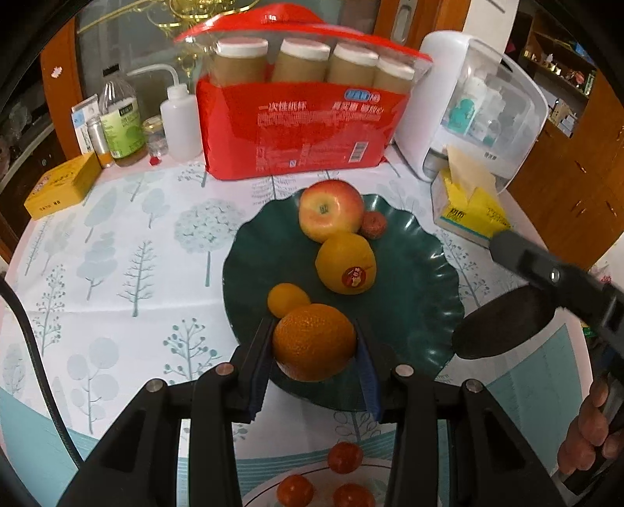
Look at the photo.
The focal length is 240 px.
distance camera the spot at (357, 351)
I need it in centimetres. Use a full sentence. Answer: Measured from the camera, the spot at (357, 351) is 10.2 centimetres away.
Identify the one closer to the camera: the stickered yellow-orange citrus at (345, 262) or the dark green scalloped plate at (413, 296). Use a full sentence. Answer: The stickered yellow-orange citrus at (345, 262) and the dark green scalloped plate at (413, 296) differ in depth, and the closer of them is the stickered yellow-orange citrus.
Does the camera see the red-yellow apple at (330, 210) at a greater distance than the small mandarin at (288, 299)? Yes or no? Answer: Yes
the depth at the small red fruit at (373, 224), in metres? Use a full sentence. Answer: Looking through the camera, the small red fruit at (373, 224) is about 0.255 metres away.
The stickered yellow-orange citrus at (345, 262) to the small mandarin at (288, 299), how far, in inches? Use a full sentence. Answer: In the real scene, the stickered yellow-orange citrus at (345, 262) and the small mandarin at (288, 299) are separated by 2.2 inches, point to point.
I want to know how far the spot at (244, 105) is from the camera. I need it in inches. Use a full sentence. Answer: The distance between the lens and the spot at (244, 105) is 8.1 inches.
